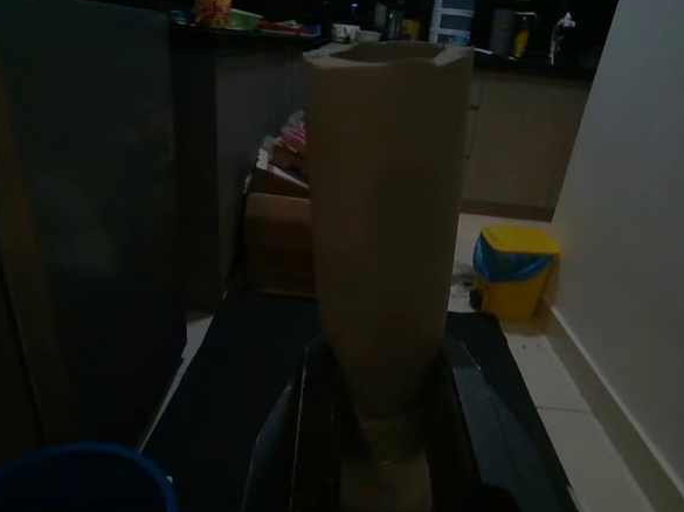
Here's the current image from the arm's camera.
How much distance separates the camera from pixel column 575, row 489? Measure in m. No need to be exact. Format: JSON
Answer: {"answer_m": 0.94}
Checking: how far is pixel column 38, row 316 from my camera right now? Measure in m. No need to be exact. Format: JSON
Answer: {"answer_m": 0.61}
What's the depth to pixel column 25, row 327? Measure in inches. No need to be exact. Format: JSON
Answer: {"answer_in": 24}
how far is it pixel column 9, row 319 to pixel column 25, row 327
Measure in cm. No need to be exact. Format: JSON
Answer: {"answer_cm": 2}
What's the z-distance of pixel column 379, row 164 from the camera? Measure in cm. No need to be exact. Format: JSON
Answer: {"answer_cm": 7}
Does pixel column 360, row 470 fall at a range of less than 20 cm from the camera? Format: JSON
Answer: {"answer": true}
